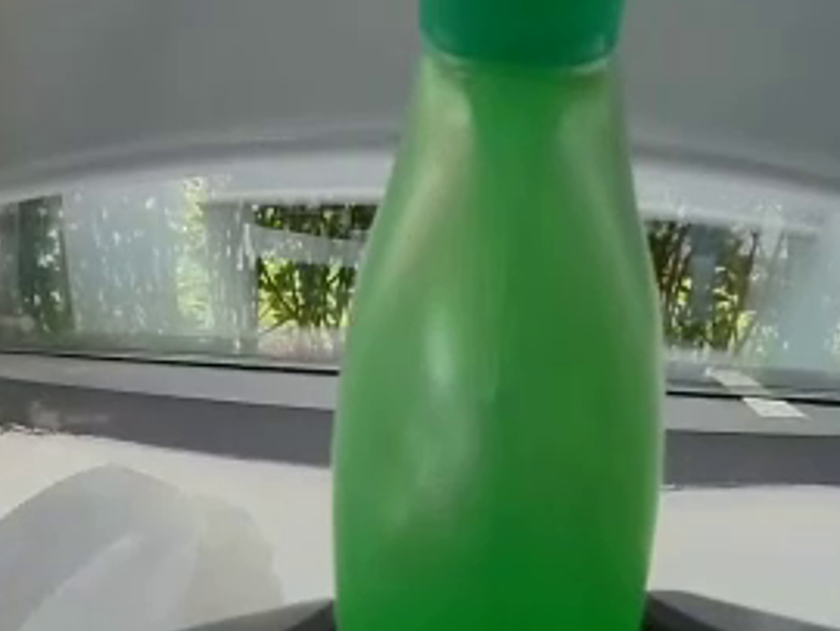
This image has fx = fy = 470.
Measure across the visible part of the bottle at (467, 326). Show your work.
Actual size ≈ 5.0 cm
Opposite edges: (347, 322), (661, 334)
Size in the image = √((661 − 347)² + (334 − 322)²) = 314 px
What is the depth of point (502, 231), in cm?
6.7
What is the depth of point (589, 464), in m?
0.064
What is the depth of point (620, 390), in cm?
6.7
